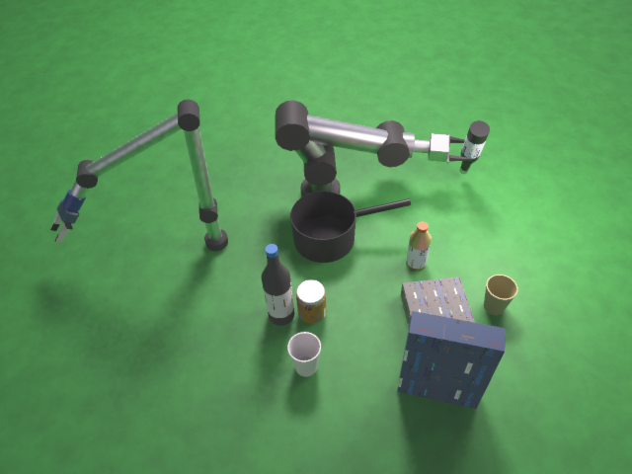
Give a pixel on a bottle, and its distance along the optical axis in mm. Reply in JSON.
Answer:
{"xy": [419, 248], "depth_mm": 1540}

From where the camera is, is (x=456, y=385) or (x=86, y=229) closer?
(x=456, y=385)

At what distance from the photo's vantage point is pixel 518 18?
2.553m

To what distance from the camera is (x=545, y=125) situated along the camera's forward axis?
2043 mm

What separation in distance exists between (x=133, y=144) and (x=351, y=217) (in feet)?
2.240

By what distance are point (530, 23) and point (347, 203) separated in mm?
1527

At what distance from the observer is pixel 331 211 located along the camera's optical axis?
1.758 metres

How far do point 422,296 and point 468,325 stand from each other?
0.335 meters

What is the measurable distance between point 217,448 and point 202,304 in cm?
42.5

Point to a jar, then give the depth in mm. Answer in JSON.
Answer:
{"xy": [311, 301], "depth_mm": 1443}

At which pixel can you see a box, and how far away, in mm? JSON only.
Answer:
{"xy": [449, 358], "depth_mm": 1195}

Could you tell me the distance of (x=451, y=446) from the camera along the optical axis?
129.2 cm

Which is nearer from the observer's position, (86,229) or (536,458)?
(536,458)

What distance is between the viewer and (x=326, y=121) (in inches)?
64.14

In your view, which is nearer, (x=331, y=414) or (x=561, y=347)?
(x=331, y=414)

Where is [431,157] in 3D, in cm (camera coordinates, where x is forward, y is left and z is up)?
(173.8, -37.2, 25.7)

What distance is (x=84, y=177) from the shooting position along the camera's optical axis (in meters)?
1.467

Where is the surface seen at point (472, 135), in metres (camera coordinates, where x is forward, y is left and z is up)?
(1.629, -0.474, 0.306)

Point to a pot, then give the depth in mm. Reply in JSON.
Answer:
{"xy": [328, 223], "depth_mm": 1756}

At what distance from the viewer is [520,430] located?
1.313 metres

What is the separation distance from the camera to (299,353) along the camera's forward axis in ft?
4.695
